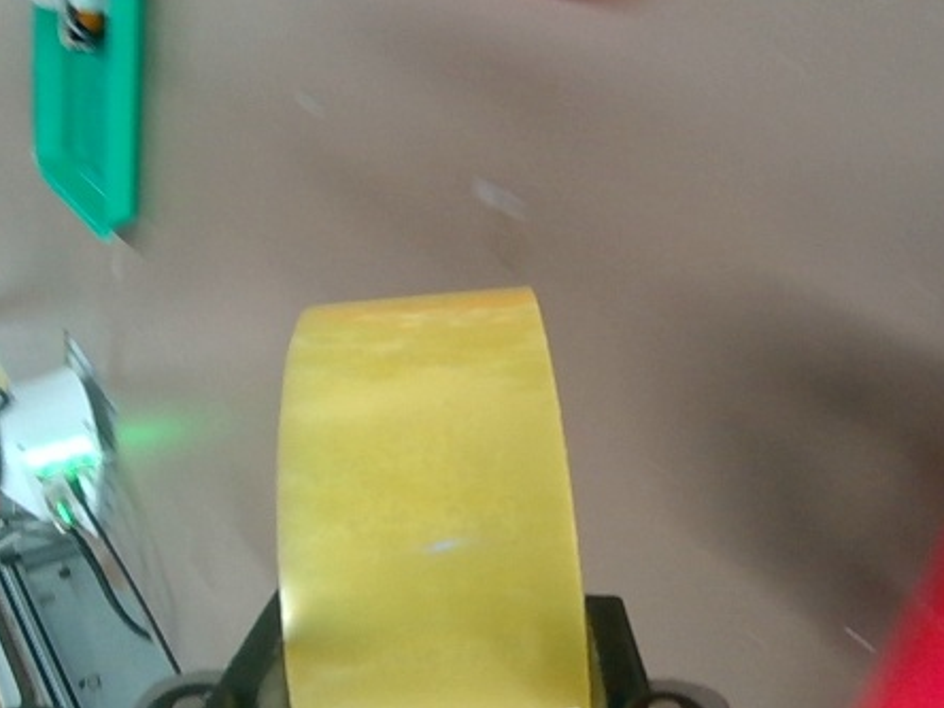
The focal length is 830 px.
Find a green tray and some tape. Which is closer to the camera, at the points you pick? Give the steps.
Green tray: pixel (86, 94), depth ≈ 91.5 cm
Tape: pixel (426, 519), depth ≈ 14.0 cm
Comparison: 14.0 < 91.5
Answer: tape
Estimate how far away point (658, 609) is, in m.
0.410
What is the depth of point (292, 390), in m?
0.158
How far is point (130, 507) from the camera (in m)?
1.003
